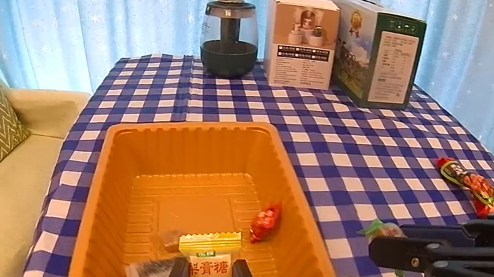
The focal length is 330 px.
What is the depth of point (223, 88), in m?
0.660
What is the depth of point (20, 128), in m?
1.085
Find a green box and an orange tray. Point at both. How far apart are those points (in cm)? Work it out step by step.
Green box: pixel (380, 43), depth ≈ 52.9 cm
Orange tray: pixel (185, 176), depth ≈ 44.4 cm
Difference in the image plane ≈ 44.1 cm
Depth difference = 52.9 − 44.4 = 8.5 cm
Total distance = √(difference in the image plane² + depth difference²) = √(44.1² + 8.5²) = 44.9 cm
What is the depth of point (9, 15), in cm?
102.1
